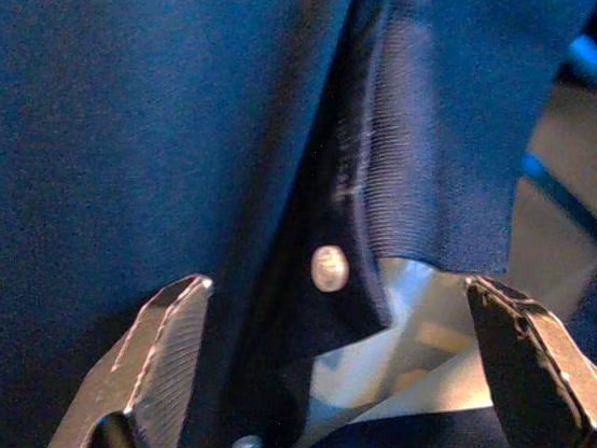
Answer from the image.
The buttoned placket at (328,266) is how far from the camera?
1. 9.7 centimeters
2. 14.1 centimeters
1
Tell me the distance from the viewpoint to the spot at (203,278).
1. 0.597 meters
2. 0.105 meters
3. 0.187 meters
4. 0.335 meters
2
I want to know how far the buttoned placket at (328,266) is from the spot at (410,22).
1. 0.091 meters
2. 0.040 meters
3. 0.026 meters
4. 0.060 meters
4
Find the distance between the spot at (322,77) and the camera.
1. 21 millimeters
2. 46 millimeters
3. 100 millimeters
3
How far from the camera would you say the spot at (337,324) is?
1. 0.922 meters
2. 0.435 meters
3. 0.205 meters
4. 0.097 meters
4
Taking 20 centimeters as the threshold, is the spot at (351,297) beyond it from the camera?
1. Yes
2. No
2
